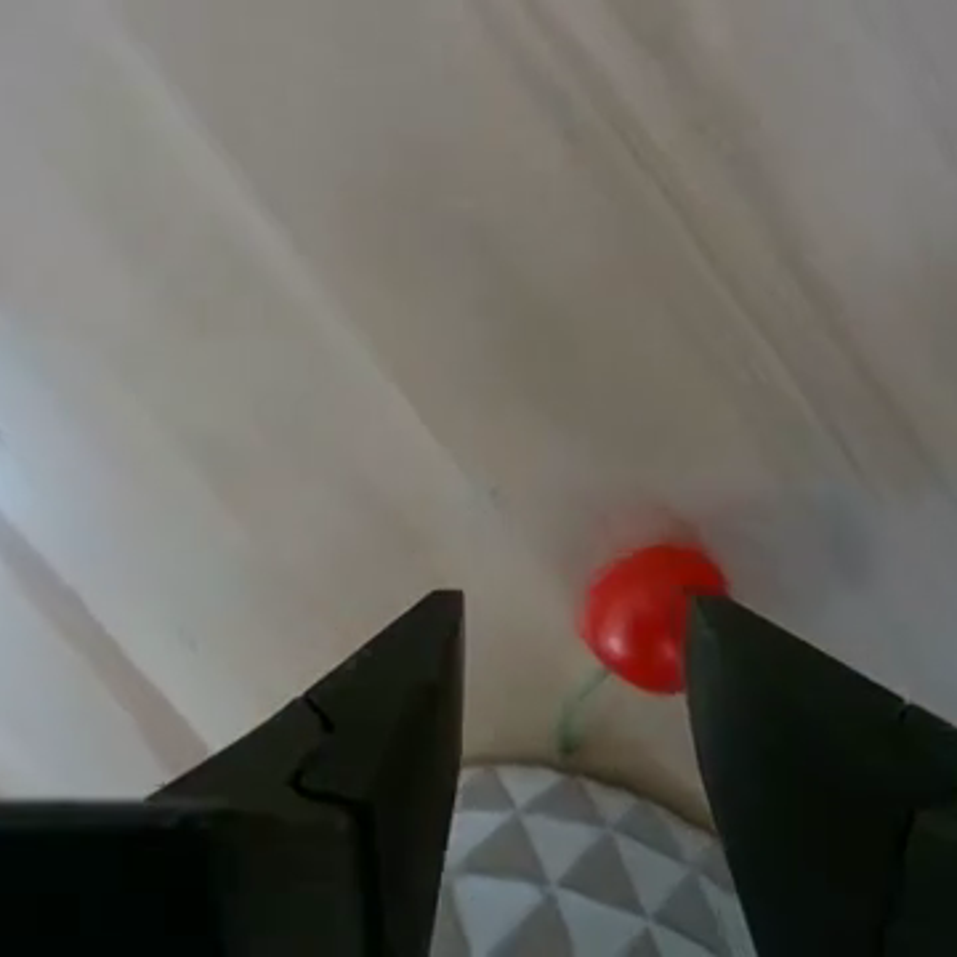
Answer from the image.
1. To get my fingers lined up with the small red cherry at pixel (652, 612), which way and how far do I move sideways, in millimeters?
Right 12 mm.
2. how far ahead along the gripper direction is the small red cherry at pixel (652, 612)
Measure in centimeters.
Approximately 2.6 cm.
